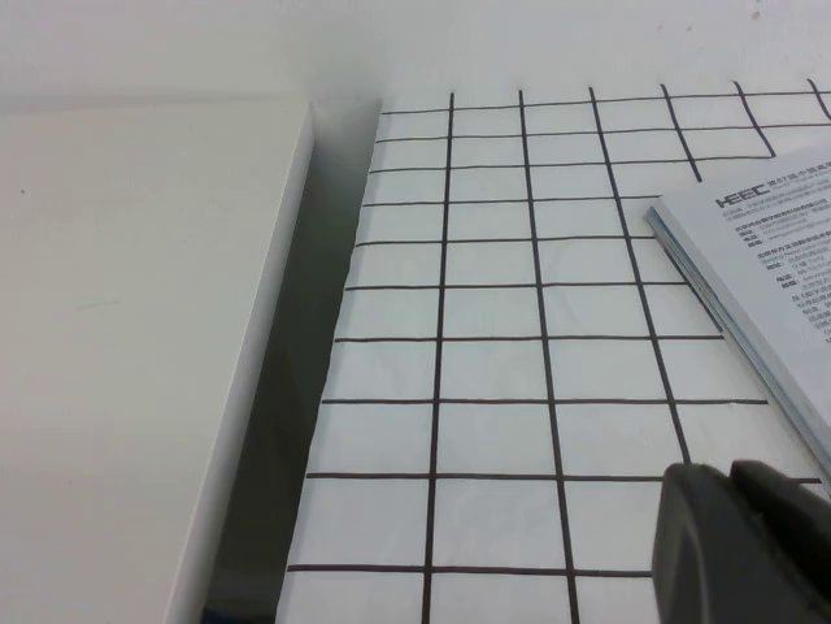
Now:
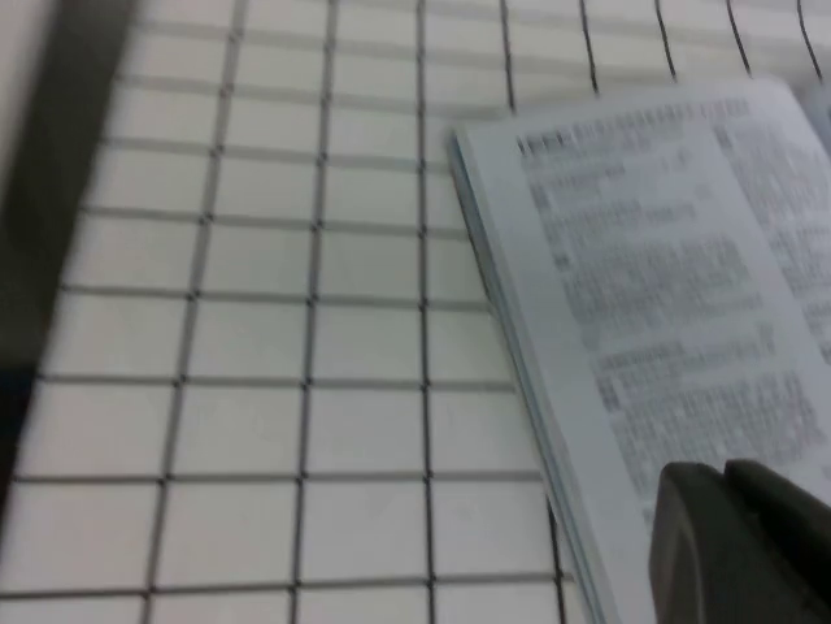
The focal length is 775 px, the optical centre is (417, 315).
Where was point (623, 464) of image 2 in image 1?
out of view
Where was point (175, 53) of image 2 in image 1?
[404, 189]
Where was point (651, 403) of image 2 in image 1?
out of view
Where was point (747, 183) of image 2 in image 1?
out of view
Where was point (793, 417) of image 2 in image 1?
out of view
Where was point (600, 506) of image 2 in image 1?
out of view
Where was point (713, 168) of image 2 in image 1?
out of view
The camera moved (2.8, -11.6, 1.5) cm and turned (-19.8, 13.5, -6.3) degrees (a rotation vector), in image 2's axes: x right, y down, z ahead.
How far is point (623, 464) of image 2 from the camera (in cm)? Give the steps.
In image 1: out of view, so can't triangulate
Depth by eye ≈ 34.0 cm
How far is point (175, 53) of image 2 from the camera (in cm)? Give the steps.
In image 1: (404, 189)
Lens distortion: small
Without the rotation = (404, 189) rotated by (19.8, -13.5, 6.3) degrees = (234, -138)
Disparity in y = -138 - 53 = -191 px
Pixels from centre = -138 - 315 = -453 px
Depth = (focal length · move down - pixels from centre · move ahead) / disparity = (775 · (-11.6) - (-453) · 1.5) / (-191) = (-8990 - (-679.5)) / (-191) = -8310.5 / (-191) = 43.5 cm
